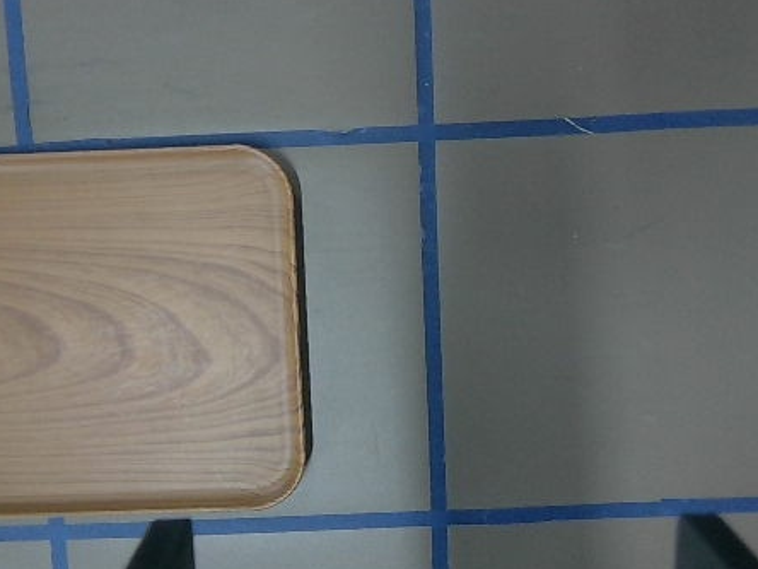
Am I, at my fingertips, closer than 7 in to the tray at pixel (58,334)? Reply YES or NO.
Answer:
NO
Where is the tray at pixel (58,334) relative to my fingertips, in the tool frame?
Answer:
left 8.1 in, down 1.2 in, forward 12.9 in
